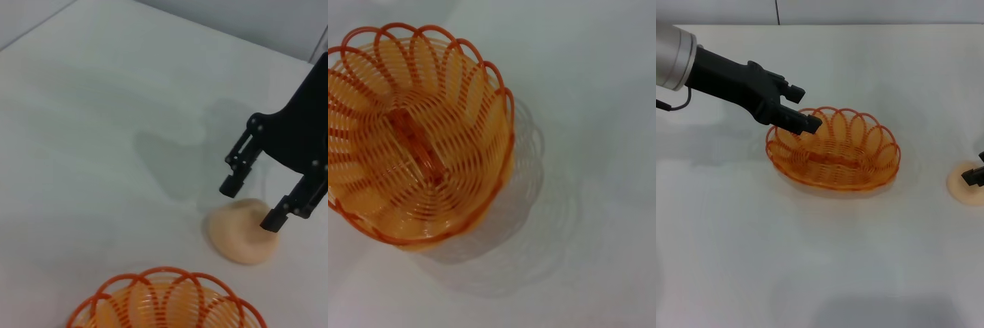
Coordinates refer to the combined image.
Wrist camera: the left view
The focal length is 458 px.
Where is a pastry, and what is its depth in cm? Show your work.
Pixel: (242, 230)
Edges: (229, 203), (253, 264)
Apparent span = √((253 - 229)² + (264 - 203)²) = 66 px
True span ≈ 5.6 cm
Distance from the camera = focal length × true span / apparent span = 458 × 5.6 / 66 = 38.9 cm
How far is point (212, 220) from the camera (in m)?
0.427
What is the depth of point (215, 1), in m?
0.792
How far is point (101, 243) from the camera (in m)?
0.388
